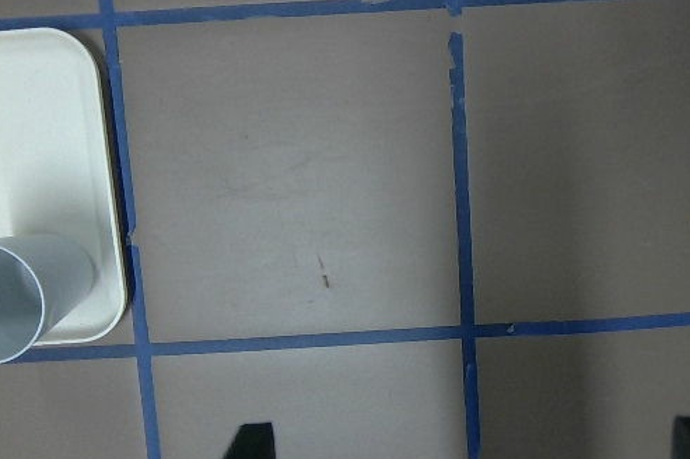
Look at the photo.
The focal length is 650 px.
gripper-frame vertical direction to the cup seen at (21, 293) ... down
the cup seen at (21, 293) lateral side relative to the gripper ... left
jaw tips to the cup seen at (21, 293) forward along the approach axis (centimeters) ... 29.4
